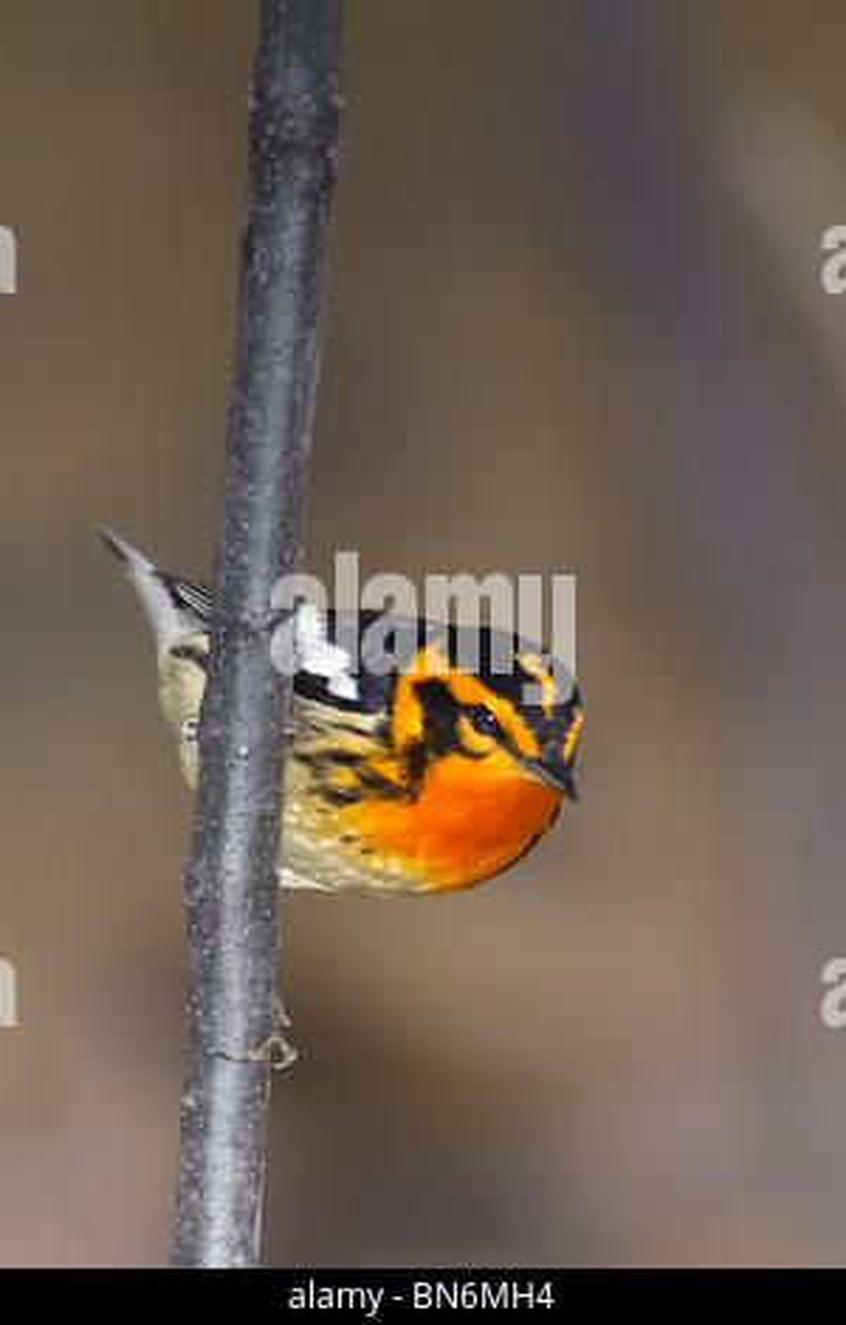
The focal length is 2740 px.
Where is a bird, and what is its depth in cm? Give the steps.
Location: (387, 737)
Edges: (105, 539), (556, 810)
Size in pixels = √((556 - 105)² + (810 - 539)²) = 526 px
Physical size ≈ 10.0 cm
Distance from the camera = focal length × physical size / size in pixels = 2740 × 10.0 / 526 = 52.1 cm
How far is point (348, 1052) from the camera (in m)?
0.762
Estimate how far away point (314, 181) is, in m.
0.387
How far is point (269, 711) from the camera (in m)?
0.423
